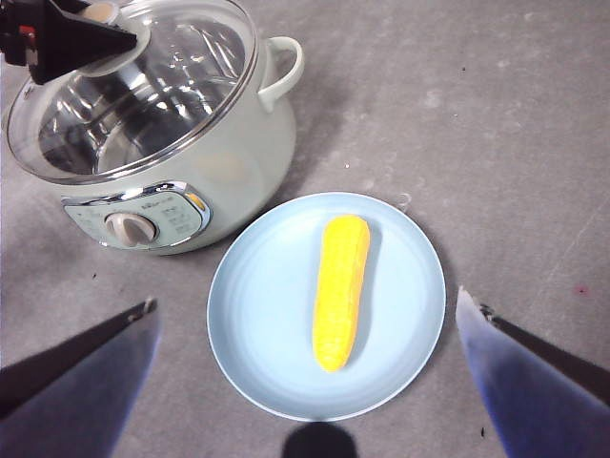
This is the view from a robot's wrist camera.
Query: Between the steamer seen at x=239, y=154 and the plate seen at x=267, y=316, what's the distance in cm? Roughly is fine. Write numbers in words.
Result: fourteen centimetres
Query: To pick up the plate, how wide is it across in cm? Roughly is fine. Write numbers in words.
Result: twenty centimetres
